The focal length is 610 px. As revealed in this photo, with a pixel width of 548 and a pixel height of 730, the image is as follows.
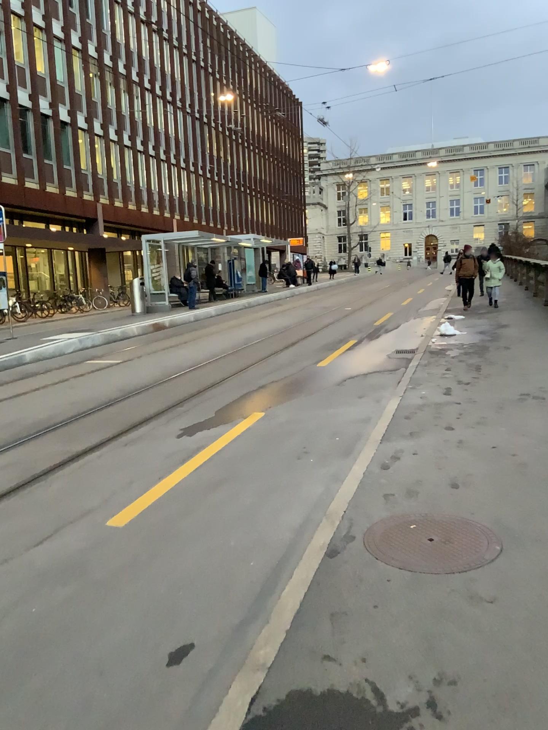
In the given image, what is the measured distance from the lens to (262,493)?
4.50 metres

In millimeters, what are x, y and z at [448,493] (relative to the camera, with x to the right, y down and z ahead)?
(1152, 897, 3996)

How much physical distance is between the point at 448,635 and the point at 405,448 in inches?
98.8

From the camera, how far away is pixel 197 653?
267cm

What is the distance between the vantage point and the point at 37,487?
4832 millimetres

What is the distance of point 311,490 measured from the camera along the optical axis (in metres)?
4.45

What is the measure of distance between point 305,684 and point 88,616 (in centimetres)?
127

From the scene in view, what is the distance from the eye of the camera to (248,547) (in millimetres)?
3654

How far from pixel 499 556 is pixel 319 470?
189 centimetres

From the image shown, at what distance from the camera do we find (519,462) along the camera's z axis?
438 cm

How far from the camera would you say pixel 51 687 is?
2.51m

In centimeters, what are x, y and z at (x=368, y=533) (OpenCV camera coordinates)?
(55, 102, 353)

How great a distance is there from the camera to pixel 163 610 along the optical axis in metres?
3.04

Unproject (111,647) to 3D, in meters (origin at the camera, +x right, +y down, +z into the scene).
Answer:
(-0.73, 1.32, 2.77)

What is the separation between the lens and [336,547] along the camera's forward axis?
3.40m

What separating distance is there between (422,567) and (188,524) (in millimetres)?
1640
